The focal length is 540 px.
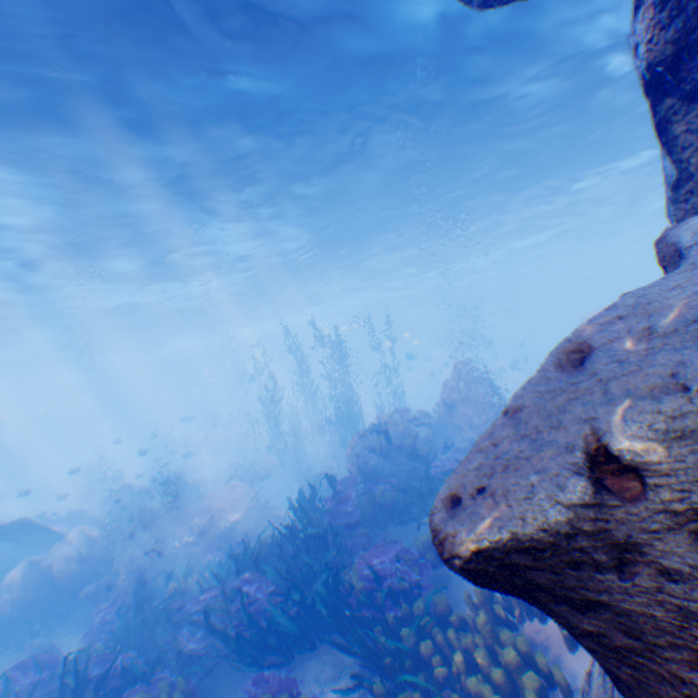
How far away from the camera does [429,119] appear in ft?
57.7

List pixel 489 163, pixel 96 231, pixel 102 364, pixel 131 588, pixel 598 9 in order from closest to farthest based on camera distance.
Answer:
pixel 598 9 < pixel 131 588 < pixel 96 231 < pixel 489 163 < pixel 102 364

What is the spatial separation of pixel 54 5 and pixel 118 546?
21.1 metres

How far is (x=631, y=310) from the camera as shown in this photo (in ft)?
9.41

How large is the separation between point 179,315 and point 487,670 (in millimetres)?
40793

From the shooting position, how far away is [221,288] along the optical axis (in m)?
37.2

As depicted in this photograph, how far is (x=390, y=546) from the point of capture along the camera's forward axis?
9024 mm

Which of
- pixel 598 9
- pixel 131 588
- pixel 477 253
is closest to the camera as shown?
pixel 598 9

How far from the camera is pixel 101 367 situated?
224 feet

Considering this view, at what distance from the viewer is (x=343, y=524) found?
11.4m

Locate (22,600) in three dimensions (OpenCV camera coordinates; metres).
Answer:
(-9.68, 7.25, 16.52)

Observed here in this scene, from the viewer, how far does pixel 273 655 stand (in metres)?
9.16

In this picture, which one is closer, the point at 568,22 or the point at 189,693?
the point at 189,693

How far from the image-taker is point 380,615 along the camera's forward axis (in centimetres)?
846

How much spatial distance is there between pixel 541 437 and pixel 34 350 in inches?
2020

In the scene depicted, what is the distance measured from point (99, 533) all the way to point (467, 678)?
594 inches

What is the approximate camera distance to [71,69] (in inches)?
431

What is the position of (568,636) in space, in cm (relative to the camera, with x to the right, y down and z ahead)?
(253, 328, 694)

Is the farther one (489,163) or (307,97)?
(489,163)

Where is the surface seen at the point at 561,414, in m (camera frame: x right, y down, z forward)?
(1.01, 0.29, 2.69)

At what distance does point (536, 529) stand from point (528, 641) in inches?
236

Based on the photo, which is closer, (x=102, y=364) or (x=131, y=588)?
(x=131, y=588)

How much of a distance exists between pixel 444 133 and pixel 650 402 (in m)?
18.7
